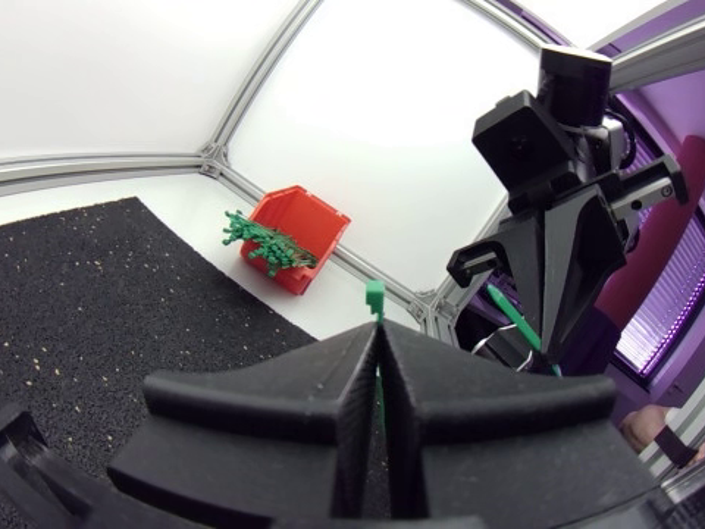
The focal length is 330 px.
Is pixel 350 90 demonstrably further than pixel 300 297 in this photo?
Yes

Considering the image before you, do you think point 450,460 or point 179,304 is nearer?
point 450,460

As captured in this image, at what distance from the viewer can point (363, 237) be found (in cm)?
83.1

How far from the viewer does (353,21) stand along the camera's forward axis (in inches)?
26.66

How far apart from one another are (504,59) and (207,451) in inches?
35.23

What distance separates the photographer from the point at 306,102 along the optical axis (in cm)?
75.6

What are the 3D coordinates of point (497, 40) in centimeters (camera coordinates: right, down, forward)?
(35.2, -55.4, 63.3)

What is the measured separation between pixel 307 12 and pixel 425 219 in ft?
2.033

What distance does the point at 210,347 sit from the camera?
1.119 feet

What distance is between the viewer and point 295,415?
1.53 inches

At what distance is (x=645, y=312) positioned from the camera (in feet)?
8.042

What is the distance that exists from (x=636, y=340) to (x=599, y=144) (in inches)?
150.63

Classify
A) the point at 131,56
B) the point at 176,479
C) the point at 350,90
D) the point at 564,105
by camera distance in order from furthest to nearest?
the point at 350,90 > the point at 131,56 > the point at 564,105 > the point at 176,479

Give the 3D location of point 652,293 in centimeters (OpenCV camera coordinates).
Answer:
(305.3, 37.2, 237.9)

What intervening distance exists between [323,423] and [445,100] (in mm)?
812

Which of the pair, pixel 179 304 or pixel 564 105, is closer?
pixel 564 105

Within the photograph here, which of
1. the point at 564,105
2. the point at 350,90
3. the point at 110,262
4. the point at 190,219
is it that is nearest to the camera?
the point at 564,105

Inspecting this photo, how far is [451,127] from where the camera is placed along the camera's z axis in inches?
28.35

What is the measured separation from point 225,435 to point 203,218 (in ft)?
2.091

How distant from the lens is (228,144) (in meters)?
0.814

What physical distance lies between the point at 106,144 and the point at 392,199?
2.131 feet

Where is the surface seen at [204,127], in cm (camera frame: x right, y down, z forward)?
(-37.6, -33.4, 72.6)

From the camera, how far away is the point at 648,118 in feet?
5.370
